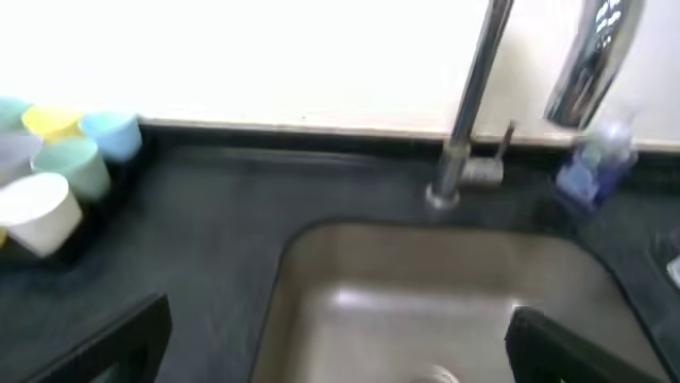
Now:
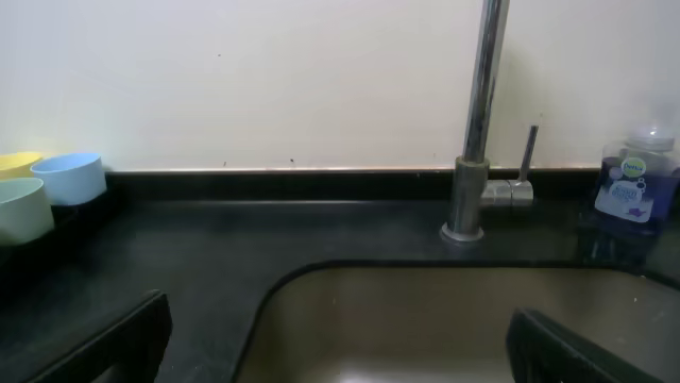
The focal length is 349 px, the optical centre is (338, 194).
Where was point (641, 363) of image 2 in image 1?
[554, 300]
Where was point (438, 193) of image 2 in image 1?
[426, 155]
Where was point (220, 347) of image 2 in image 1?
[256, 286]
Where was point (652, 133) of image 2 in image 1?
[614, 132]
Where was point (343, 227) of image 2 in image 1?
[346, 185]
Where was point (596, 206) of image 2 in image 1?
[556, 181]
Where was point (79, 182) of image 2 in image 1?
[121, 136]
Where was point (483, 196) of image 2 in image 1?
[463, 176]
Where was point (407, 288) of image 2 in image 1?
[392, 240]
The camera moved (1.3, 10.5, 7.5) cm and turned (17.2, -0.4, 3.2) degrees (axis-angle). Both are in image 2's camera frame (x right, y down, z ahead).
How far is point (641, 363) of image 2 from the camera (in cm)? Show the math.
Match in image 1: (554, 300)
Lens distortion: small
Without the rotation = (554, 300) rotated by (-17.2, 0.4, -3.2) degrees = (600, 416)
Disparity in y = 416 − 363 = 53 px
Pixels from centre = 416 − 194 = 222 px
Depth = (focal length × move down − pixels from centre × move ahead) ÷ disparity = (349 × 10.5 − 222 × 7.5) ÷ 53 = (3664.5 − 1665) ÷ 53 = 1999.5 ÷ 53 = 37.7 cm
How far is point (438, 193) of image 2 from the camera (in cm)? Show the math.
Match in image 1: (426, 155)
Lens distortion: small
Without the rotation = (426, 155) rotated by (-17.2, 0.4, -3.2) degrees = (430, 256)
Disparity in y = 256 − 193 = 63 px
Pixels from centre = 256 − 194 = 62 px
Depth = (focal length × move down − pixels from centre × move ahead) ÷ disparity = (349 × 10.5 − 62 × 7.5) ÷ 63 = (3664.5 − 465) ÷ 63 = 3199.5 ÷ 63 = 50.8 cm
